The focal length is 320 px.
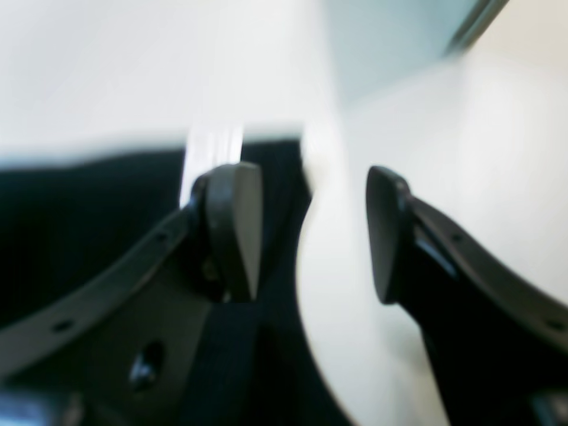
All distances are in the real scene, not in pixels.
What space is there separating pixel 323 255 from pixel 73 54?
0.731ft

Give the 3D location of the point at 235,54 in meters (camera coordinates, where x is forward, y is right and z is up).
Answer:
(0.261, -0.038, 0.126)

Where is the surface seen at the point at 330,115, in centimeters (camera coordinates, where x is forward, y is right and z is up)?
(25.5, 3.7, 7.8)

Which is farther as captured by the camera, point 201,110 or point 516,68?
point 516,68

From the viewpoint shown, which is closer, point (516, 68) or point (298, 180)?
point (298, 180)

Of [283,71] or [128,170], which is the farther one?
[283,71]

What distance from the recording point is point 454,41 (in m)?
0.302

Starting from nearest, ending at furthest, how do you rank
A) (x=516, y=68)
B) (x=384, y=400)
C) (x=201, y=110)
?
(x=384, y=400), (x=201, y=110), (x=516, y=68)

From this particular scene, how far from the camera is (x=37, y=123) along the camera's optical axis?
0.705ft

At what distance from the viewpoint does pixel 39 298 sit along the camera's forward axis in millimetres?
180

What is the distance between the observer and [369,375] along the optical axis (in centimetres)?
18.8

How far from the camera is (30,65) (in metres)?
0.230

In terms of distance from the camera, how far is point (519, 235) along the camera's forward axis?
241 mm

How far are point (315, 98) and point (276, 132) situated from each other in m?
0.049

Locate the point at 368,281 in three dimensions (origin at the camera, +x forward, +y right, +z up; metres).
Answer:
(0.209, 0.056, -0.045)

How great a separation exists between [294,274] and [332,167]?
0.085 m

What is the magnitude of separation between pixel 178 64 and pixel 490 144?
266 millimetres

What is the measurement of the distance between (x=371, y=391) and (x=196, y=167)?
17.4 cm

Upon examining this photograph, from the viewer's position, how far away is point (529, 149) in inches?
10.93

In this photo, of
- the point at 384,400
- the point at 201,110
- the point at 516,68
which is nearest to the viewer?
the point at 384,400

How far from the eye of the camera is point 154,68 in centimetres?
24.4

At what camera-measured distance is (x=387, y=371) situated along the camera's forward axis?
0.623ft

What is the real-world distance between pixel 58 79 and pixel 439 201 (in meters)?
0.281
